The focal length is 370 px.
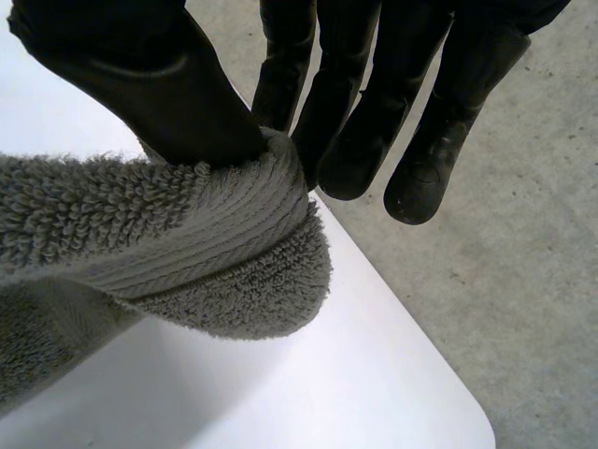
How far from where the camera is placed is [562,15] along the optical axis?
0.525 meters

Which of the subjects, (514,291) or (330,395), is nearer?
(330,395)

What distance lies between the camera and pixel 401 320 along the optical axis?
63.1 cm

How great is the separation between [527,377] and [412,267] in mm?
252

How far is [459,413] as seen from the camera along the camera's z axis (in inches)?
22.18

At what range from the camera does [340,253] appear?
638mm

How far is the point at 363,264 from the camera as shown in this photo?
2.200 ft

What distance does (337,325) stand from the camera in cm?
48.4

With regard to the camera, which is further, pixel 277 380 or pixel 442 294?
pixel 442 294

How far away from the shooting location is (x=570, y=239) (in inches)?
21.66

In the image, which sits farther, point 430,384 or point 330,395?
point 430,384

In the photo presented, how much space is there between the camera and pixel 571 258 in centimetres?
55.2

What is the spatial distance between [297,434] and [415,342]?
342mm

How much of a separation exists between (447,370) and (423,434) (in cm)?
19.3

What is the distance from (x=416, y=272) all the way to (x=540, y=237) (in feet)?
0.661

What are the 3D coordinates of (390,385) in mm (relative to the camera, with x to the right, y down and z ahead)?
(124, 216, 481)

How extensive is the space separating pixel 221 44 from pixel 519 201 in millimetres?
665

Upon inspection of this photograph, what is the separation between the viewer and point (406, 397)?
1.606 feet

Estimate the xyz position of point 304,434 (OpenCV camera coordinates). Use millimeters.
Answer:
(8, 199, 341)

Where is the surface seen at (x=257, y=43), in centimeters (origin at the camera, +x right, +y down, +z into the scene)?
(-8.0, -36.9, 76.1)

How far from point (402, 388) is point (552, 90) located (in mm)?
484
